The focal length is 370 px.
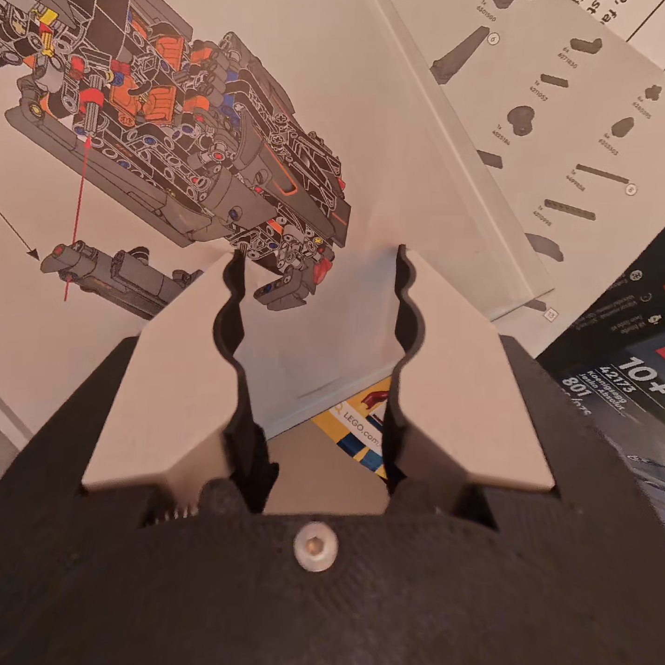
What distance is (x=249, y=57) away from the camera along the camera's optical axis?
0.12 metres

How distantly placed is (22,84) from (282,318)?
11.5 centimetres

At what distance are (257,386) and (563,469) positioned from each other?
0.355 feet

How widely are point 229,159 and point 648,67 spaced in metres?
0.16

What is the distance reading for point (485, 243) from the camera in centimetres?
14.7

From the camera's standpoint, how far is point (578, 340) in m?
0.26

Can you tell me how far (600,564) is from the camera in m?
0.06

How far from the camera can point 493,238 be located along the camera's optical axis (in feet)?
0.48

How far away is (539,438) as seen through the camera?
7.2 centimetres

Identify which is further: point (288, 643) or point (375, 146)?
point (375, 146)

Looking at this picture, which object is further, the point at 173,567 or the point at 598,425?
the point at 598,425

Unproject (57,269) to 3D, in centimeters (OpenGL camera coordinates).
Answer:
(-9.6, 2.3, -12.6)

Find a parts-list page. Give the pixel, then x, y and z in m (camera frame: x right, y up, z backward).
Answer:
(550, 82), at (0.082, 0.095, -0.133)

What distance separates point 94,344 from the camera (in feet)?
0.44

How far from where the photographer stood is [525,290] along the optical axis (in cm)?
15.2

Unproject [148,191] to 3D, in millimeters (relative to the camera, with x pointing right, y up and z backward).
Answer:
(-66, 52, -127)

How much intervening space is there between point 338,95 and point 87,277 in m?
0.11

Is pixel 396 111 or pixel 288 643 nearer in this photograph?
pixel 288 643
